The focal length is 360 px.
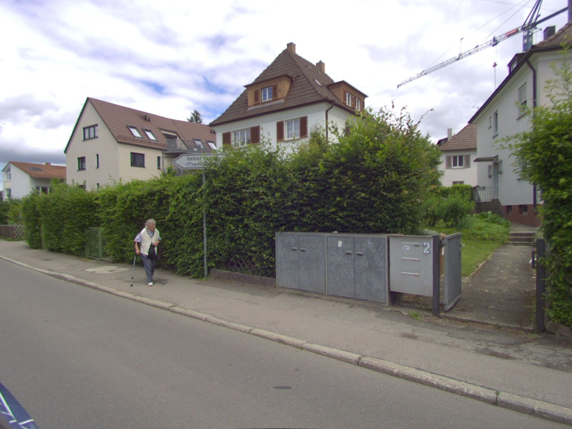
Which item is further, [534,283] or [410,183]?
[534,283]

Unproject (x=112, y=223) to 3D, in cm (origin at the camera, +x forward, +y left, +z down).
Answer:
(1173, 576, 29)

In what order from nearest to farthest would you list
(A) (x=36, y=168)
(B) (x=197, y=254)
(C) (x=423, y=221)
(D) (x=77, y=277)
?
(C) (x=423, y=221) < (B) (x=197, y=254) < (D) (x=77, y=277) < (A) (x=36, y=168)

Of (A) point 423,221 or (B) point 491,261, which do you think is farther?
(B) point 491,261

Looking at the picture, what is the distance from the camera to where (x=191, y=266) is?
8.78 meters

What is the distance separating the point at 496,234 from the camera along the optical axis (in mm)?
13105

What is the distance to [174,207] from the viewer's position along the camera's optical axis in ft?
29.2

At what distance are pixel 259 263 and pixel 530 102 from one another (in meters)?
5.26

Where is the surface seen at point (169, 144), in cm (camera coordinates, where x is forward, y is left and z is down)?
(3679, 1210, -702)

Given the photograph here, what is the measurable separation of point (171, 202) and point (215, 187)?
58.3 inches

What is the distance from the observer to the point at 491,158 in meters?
20.8

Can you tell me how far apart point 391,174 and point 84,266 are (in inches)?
422

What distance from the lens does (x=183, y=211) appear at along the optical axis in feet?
29.3

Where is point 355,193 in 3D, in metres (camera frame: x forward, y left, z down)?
(6.44, -1.25, -0.37)

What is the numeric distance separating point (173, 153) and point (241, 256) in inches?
1236

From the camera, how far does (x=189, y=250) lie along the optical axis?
8.75 m

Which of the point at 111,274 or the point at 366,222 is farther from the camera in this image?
the point at 111,274

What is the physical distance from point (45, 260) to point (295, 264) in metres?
12.2

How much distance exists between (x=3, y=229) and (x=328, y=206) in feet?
99.3

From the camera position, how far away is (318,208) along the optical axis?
7.07 meters

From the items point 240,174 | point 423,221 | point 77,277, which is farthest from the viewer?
point 77,277

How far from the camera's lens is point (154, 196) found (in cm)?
967

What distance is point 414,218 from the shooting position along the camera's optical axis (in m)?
6.34
